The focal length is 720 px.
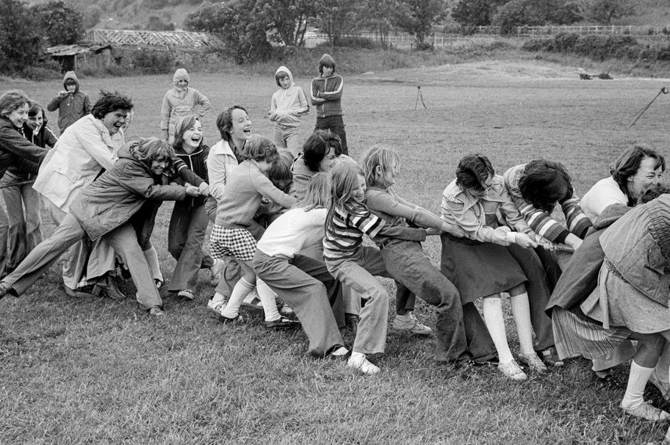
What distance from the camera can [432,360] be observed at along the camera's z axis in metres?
5.45

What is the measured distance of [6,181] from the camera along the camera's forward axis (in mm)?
7989

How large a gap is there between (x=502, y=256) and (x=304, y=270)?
166 centimetres

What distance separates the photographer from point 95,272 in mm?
6945

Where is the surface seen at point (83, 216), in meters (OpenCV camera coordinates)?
(-2.27, -0.05, 6.68)

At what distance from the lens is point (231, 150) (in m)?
7.40

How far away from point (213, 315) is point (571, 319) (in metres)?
3.24

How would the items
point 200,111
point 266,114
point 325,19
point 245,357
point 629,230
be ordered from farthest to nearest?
point 325,19, point 266,114, point 200,111, point 245,357, point 629,230

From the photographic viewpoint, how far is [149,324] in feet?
20.8

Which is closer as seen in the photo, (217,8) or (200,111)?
(200,111)

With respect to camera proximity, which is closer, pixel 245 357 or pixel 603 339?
pixel 603 339

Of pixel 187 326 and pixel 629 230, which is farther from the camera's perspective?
pixel 187 326

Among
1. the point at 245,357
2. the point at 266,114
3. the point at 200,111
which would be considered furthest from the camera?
the point at 266,114

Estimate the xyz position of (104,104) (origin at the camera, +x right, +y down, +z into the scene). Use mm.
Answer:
(-2292, -1178, 7313)

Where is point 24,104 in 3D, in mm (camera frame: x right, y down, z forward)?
(-3112, -1187, 7410)

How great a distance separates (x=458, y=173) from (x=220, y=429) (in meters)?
2.32

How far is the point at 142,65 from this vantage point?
54751 mm

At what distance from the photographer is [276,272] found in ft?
18.9

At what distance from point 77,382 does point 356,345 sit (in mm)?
1965

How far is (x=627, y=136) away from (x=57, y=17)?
51.3 m

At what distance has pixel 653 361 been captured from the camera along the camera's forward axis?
4.44 m

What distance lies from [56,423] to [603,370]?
3.59m

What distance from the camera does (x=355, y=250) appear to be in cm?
561
